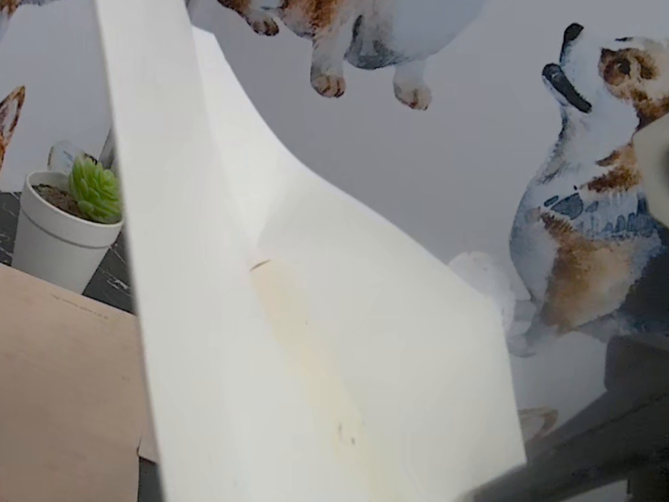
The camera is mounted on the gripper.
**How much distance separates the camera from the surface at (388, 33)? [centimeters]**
71.9 centimeters

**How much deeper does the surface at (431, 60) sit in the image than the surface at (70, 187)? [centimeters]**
20.5 centimeters

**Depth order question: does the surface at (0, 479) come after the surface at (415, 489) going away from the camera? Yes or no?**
Yes

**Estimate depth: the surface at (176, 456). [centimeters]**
7.6 centimeters

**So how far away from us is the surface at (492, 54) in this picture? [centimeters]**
69.0 centimeters

